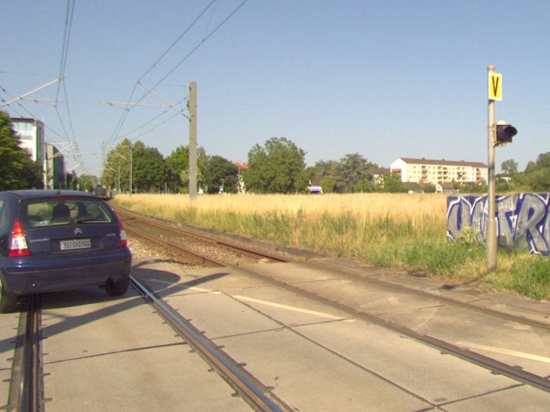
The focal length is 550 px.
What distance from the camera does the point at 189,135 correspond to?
100 feet

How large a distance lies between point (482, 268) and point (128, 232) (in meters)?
5.41

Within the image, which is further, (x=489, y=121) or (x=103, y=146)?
(x=103, y=146)

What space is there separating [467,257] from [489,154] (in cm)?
208

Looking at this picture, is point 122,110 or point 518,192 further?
point 122,110

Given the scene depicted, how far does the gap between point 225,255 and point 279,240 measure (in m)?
1.56

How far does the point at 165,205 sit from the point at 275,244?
75.6 ft

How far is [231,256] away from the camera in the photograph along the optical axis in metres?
15.3

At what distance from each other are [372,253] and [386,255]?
37 centimetres

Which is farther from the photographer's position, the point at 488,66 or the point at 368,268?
the point at 368,268

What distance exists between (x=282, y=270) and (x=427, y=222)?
186 inches

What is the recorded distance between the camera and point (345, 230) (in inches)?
500

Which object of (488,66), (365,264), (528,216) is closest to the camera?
(488,66)

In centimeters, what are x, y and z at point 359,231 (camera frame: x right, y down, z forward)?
(192, 56, 1232)

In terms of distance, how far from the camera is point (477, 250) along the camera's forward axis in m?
9.17

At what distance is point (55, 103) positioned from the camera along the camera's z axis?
28.3 m

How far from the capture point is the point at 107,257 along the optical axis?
6621mm

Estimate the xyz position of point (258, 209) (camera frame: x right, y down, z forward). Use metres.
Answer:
(-0.49, 0.10, 18.36)

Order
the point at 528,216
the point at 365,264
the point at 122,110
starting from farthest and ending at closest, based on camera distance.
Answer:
the point at 122,110 → the point at 365,264 → the point at 528,216

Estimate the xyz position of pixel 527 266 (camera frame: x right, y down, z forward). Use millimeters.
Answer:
(3677, 869, 7600)

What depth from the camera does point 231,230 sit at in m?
20.1

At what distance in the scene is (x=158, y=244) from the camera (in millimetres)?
7085

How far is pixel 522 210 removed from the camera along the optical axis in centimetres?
989
